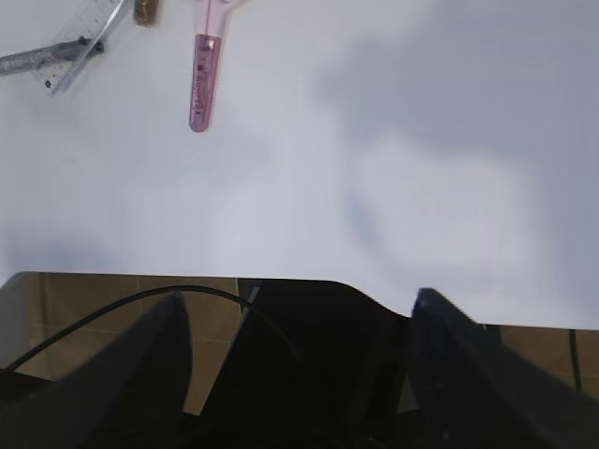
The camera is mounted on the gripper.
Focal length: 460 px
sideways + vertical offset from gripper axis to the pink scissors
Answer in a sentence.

Slide 60 mm left and 17 mm up.

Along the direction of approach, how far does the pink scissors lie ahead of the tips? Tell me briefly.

241 mm ahead.

